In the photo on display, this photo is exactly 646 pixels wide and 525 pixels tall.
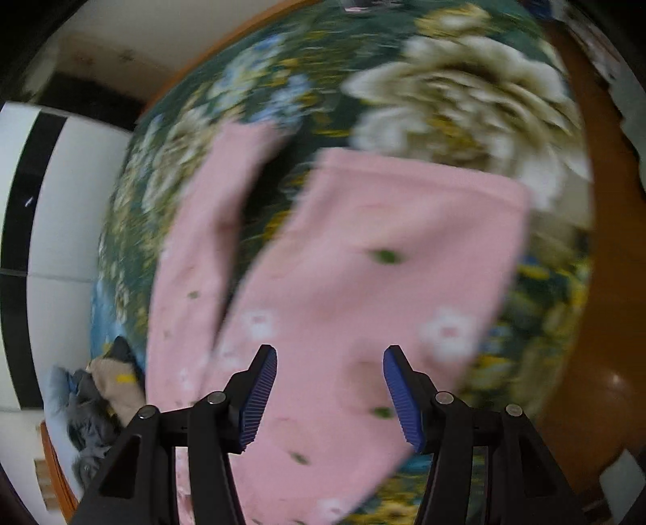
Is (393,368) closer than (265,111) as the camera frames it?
Yes

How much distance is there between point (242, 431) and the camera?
6.7cm

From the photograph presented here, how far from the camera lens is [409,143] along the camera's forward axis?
0.16 m

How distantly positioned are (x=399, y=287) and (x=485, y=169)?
0.11m

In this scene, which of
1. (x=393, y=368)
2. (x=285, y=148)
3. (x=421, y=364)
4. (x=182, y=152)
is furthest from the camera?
(x=182, y=152)

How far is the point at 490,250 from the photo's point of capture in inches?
5.02

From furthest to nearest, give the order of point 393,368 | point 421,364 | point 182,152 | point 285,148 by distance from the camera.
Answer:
1. point 182,152
2. point 285,148
3. point 421,364
4. point 393,368

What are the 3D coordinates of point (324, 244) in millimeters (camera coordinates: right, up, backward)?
(-2, 29, -178)

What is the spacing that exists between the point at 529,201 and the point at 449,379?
0.438ft

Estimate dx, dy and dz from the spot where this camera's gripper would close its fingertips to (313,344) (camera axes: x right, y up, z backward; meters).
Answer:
(-0.011, -0.009, -0.054)

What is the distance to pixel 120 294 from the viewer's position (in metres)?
0.54

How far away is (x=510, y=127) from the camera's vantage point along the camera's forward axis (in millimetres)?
121

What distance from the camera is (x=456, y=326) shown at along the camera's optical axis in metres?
0.14

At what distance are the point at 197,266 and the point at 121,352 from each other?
1.513 ft

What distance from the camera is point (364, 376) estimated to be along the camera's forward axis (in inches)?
6.46

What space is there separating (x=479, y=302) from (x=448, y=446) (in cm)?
10.6

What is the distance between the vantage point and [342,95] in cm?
19.3

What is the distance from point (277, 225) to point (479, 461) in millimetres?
264

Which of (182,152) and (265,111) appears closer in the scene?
(265,111)

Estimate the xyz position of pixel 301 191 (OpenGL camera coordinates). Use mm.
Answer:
(-24, 84, -212)

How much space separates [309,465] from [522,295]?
0.718ft

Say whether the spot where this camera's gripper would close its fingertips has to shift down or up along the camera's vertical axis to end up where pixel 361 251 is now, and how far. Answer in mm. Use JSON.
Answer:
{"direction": "up", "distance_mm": 59}

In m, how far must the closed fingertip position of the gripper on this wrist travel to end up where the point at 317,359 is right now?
0.06

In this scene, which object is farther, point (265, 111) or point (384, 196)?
point (265, 111)

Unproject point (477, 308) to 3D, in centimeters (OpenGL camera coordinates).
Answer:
(9.3, -1.4, -13.3)

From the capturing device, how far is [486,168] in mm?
135

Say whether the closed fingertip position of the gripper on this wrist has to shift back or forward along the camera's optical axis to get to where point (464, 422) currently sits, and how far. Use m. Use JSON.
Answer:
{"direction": "back", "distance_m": 0.069}
